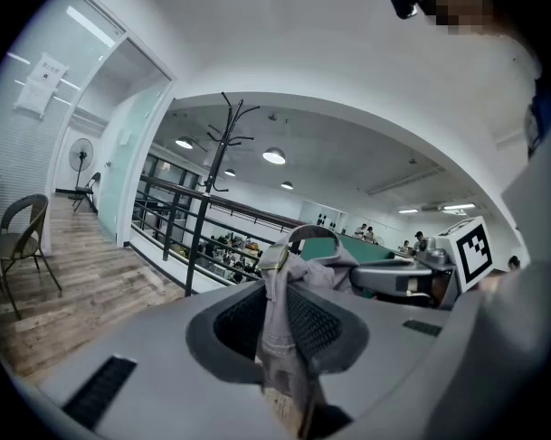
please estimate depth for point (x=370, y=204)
239.2 in.
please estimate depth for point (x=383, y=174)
158.5 in.
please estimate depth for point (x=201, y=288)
43.3 in.
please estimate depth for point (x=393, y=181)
162.6 in.
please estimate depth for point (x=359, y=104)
36.1 in.
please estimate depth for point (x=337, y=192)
246.2 in.
